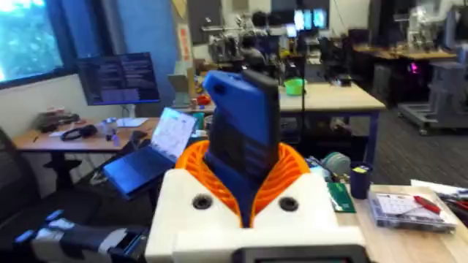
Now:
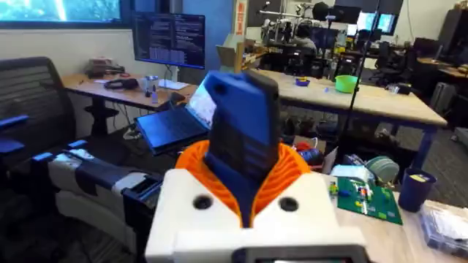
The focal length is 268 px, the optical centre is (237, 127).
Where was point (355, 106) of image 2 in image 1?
[306, 107]
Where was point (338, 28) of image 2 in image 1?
[278, 34]
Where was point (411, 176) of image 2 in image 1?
[354, 169]
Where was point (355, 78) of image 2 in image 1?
[301, 81]
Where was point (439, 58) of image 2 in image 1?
[371, 45]
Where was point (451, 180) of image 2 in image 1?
[403, 152]
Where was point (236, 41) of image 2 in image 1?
[185, 67]
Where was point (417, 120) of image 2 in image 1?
[362, 109]
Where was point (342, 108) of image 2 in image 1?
[296, 111]
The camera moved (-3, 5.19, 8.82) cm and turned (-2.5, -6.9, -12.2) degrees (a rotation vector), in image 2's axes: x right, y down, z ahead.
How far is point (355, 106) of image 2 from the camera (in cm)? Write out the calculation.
In image 1: (306, 107)
Lens distortion: small
Corrected for the turn = (306, 107) rotated by (2.5, 6.9, 12.2) degrees = (346, 113)
Disparity in x = 346 - 355 = -9 px, too small to triangulate
Estimated depth ≈ 202.0 cm
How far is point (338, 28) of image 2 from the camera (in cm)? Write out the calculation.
In image 1: (278, 34)
Lens distortion: small
Corrected for the turn = (278, 34) rotated by (2.5, 6.9, 12.2) degrees = (334, 33)
Disparity in y = 33 - 28 = 5 px, too small to triangulate
Estimated depth ≈ 466.2 cm
